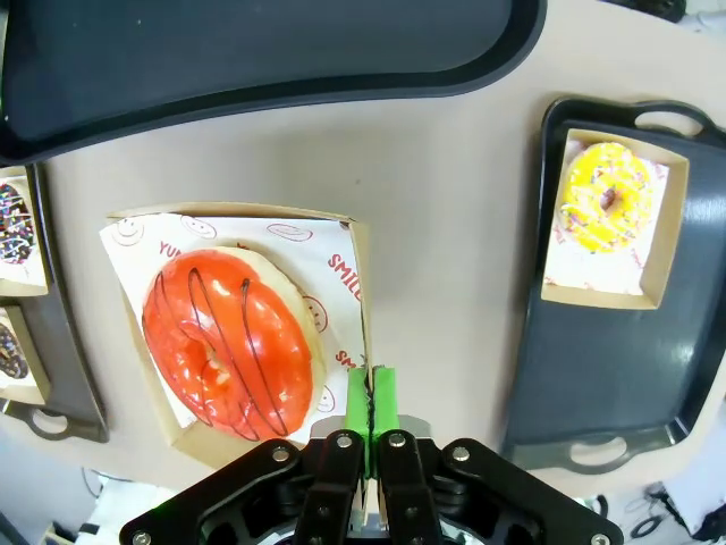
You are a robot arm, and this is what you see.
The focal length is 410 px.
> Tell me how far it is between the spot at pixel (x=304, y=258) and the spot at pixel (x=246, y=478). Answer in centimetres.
8.2
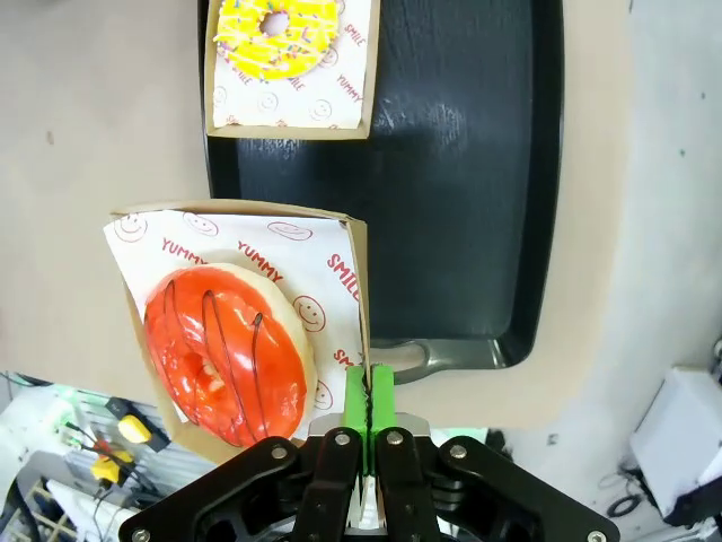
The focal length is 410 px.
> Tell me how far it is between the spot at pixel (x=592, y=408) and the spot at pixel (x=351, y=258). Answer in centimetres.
181.4
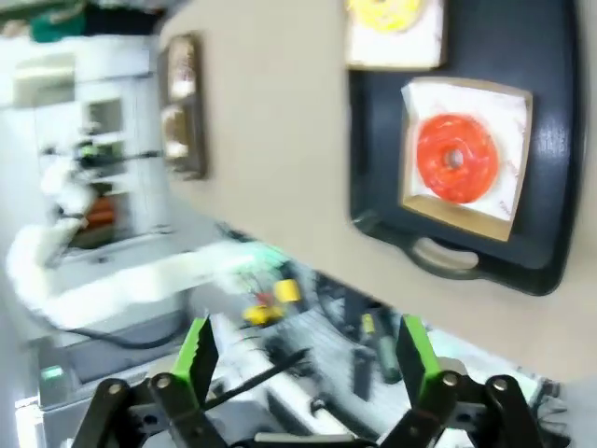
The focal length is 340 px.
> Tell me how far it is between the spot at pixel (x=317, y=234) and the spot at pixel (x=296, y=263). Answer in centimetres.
33.7
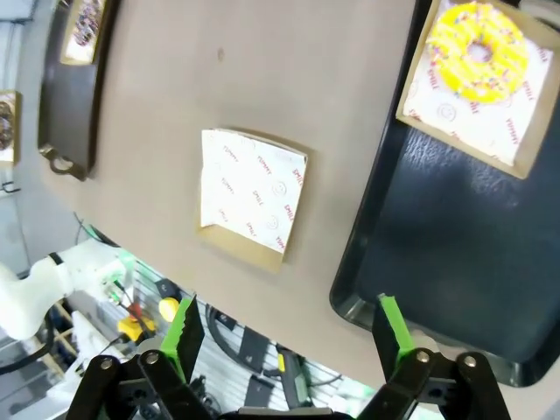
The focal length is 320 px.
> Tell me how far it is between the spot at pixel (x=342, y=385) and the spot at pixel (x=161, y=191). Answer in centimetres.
49.7
